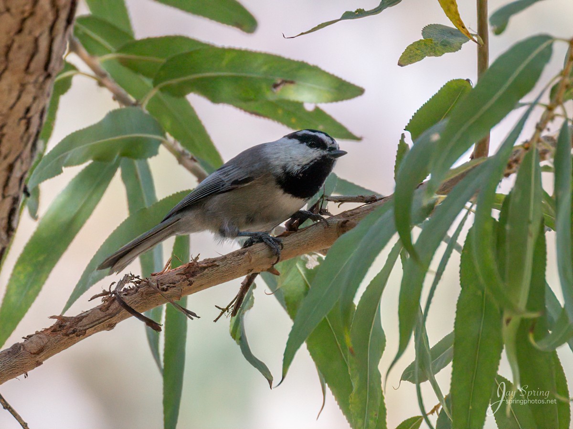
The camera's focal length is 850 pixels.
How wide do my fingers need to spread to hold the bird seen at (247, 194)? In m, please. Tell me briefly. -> Around 0.053 m across.
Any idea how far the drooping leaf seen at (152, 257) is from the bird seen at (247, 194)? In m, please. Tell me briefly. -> About 0.055 m apart.
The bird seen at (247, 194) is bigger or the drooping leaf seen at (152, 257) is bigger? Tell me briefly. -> Probably the bird.
